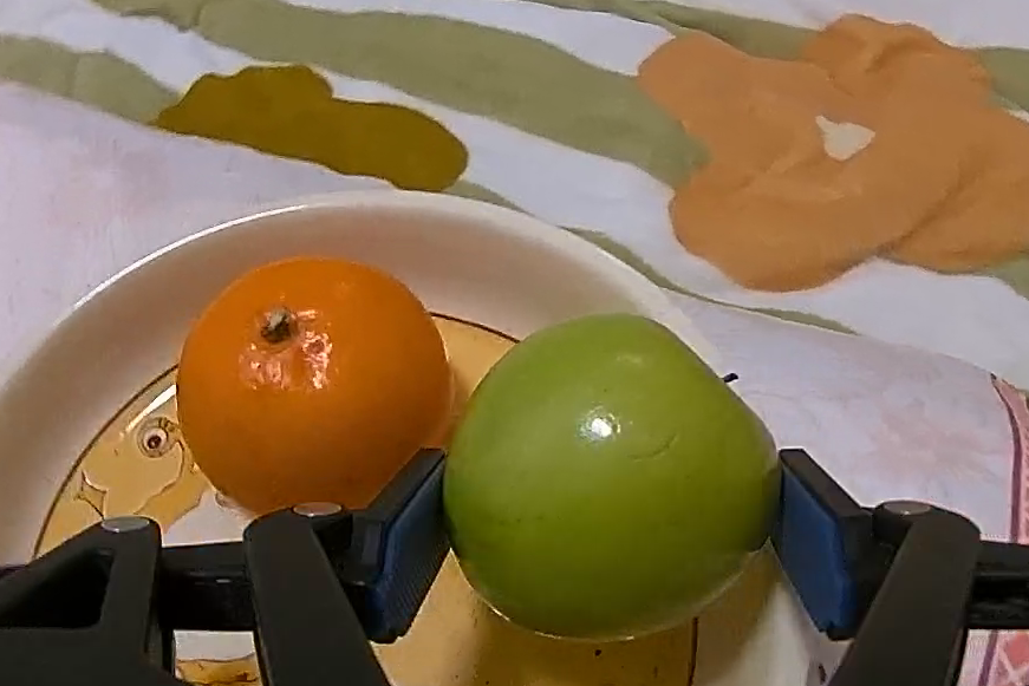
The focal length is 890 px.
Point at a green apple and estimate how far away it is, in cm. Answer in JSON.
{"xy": [607, 472], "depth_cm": 11.5}
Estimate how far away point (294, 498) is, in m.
0.172
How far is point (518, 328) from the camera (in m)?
0.219
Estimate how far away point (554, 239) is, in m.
0.210
